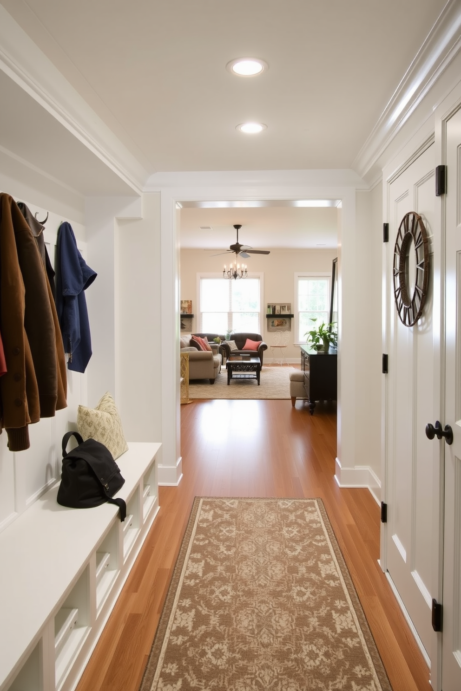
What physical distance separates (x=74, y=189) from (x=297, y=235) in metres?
5.86

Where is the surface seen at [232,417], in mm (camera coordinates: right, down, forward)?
(27, 924, 5781)

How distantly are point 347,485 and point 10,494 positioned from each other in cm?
247

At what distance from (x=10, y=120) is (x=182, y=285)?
8.94 m

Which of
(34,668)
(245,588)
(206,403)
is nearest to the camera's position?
(34,668)

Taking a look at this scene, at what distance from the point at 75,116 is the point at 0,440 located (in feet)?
4.89

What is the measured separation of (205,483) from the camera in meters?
3.63

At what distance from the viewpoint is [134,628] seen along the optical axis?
196 centimetres

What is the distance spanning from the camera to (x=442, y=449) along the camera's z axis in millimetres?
1582

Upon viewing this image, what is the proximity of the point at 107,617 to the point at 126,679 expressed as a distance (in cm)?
35

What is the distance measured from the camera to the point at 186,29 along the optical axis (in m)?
1.64

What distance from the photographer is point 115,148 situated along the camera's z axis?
2.61 m

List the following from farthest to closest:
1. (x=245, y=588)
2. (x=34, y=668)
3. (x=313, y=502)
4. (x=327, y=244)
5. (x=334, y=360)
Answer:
(x=327, y=244)
(x=334, y=360)
(x=313, y=502)
(x=245, y=588)
(x=34, y=668)

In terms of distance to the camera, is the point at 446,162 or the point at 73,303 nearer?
the point at 446,162

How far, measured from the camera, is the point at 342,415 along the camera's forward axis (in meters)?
3.50

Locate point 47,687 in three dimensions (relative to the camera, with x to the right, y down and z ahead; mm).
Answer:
(-579, 1080, 1428)

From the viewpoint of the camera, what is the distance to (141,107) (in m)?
2.28

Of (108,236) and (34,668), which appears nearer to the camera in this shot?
(34,668)

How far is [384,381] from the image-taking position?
2430 mm

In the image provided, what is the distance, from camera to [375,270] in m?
3.31

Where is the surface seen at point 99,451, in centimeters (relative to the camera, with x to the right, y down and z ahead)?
(-67, 55, 232)

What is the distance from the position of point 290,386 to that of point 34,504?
4.62 meters

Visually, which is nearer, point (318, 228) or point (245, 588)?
point (245, 588)
